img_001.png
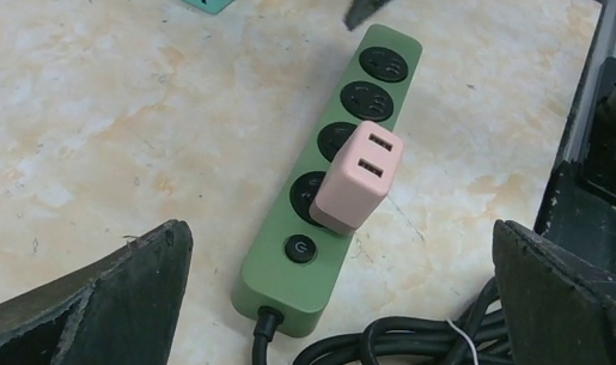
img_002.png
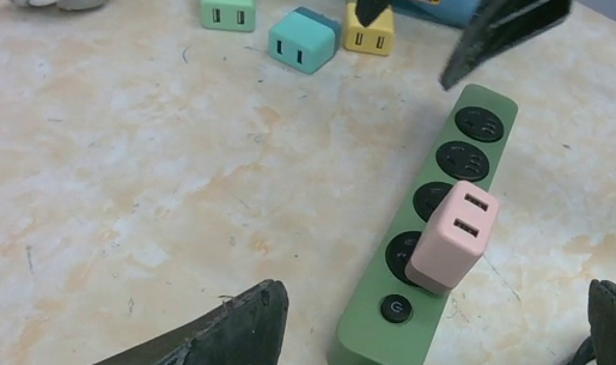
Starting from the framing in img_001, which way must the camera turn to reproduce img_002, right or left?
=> left
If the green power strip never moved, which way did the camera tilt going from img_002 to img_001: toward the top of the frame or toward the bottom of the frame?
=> toward the bottom of the frame
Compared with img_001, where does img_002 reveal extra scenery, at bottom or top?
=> top
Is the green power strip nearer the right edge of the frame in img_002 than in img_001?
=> yes
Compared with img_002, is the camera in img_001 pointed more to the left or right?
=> right
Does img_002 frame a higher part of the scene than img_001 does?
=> yes
